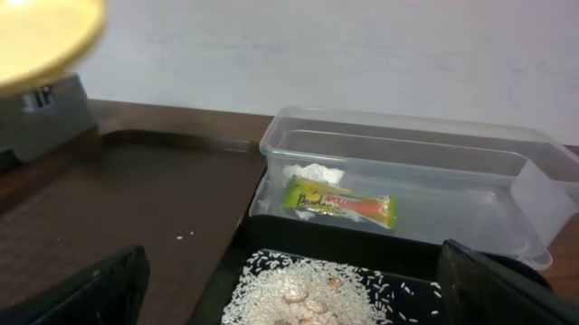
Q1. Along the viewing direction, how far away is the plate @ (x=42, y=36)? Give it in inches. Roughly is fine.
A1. Roughly 12 in.

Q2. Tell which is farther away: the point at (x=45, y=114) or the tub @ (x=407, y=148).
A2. That would be the point at (x=45, y=114).

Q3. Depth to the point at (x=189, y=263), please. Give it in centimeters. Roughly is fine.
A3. The depth is 29 cm.

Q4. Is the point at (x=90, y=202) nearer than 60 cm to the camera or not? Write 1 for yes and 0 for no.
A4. 1

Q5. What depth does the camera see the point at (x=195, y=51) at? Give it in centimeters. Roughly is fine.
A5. Roughly 59 cm.

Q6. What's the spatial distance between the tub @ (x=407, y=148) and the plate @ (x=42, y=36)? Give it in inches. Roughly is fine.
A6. 18 in

